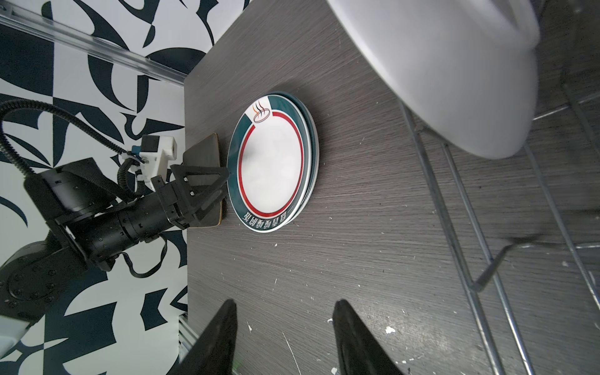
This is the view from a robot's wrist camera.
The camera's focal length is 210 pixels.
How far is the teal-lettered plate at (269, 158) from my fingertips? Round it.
Around 0.29 m
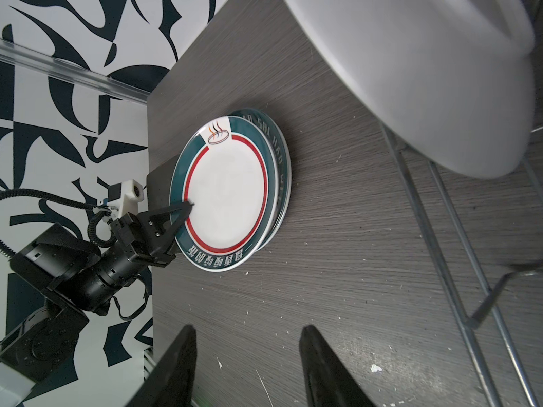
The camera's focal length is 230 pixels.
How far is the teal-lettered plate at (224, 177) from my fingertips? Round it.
Around 0.28 m
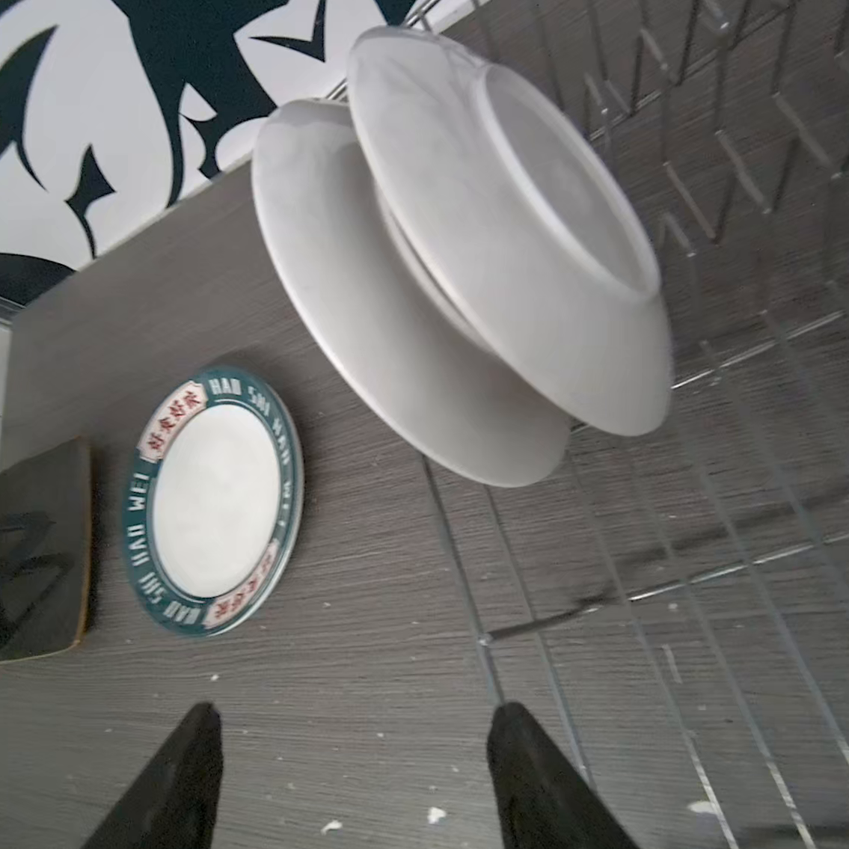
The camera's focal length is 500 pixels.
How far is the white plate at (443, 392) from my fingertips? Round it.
Around 0.12 m
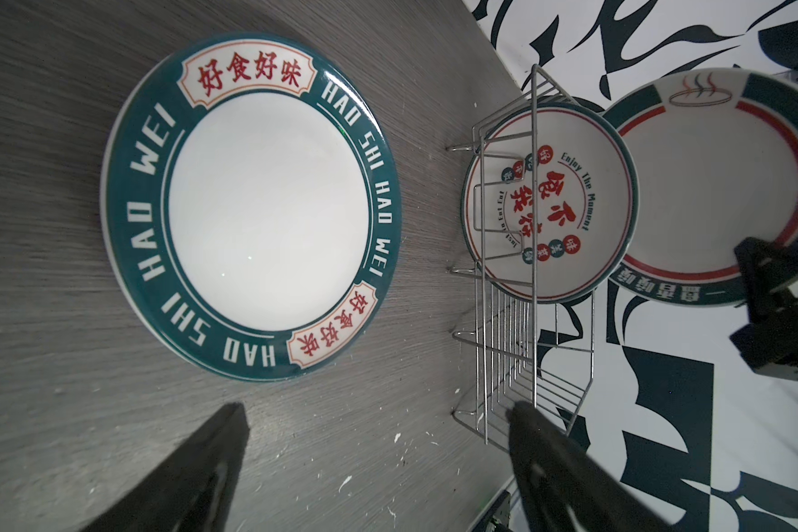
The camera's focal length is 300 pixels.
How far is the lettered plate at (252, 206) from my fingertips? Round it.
Around 0.15 m
